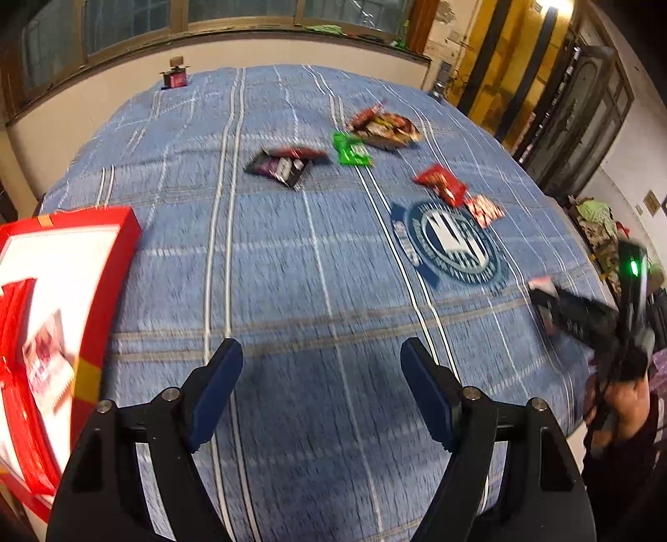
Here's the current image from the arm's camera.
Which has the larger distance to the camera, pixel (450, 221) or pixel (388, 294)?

pixel (450, 221)

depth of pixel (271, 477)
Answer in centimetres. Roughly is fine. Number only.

11

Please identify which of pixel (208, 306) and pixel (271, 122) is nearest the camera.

pixel (208, 306)

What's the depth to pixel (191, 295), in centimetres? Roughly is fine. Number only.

17

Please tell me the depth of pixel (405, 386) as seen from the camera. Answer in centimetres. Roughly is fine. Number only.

15

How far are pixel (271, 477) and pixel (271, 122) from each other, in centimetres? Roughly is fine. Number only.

35

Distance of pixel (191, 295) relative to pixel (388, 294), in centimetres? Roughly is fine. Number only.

15

